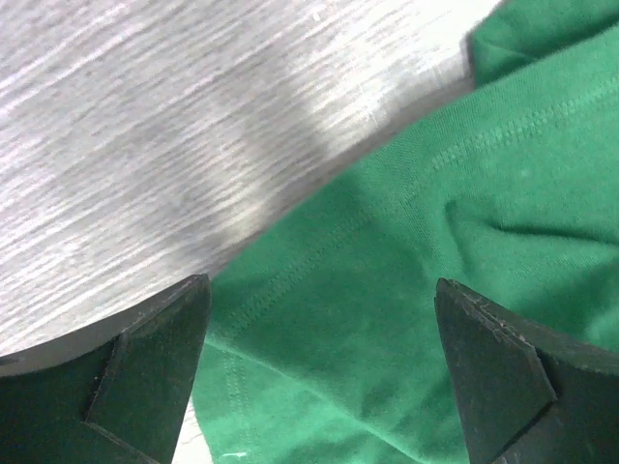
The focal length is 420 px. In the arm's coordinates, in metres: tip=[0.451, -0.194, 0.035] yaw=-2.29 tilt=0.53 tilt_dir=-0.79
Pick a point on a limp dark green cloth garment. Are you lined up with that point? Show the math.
Limp dark green cloth garment: at (552, 195)
Spot straight below the gripper: (319, 272)
Error right in the image ≈ 0.084 m
Error up in the image ≈ 0.030 m
Image right, in the arm's axes = (cos(yaw), sin(yaw)) = (cos(-2.29), sin(-2.29)) = (-0.659, -0.752)
Image up, in the arm's axes = (-sin(yaw), cos(yaw)) = (0.752, -0.659)
Move = error right × image right + error up × image up = 0.084 × (-0.659, -0.752) + 0.030 × (0.752, -0.659) = (-0.033, -0.083) m
New position = tip + move = (0.451, -0.194) + (-0.033, -0.083) = (0.418, -0.277) m
Distance to move = √((-0.033)² + (-0.083)²) = 0.089 m
Lined up (within 0.02 m)? 0.089 ≥ 0.02, so no
